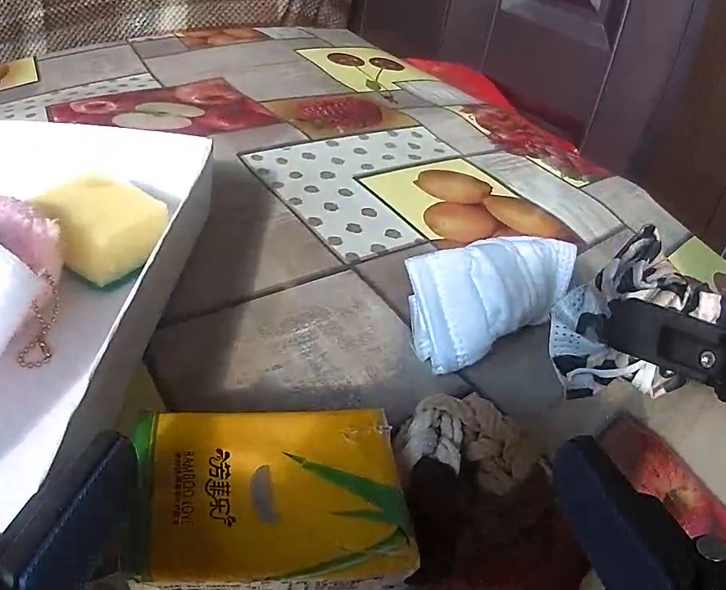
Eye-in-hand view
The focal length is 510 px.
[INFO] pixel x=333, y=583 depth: 10.7 cm
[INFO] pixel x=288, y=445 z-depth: 12.9 cm
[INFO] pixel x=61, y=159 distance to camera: 22.3 cm
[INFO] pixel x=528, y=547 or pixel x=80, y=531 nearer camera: pixel x=80, y=531
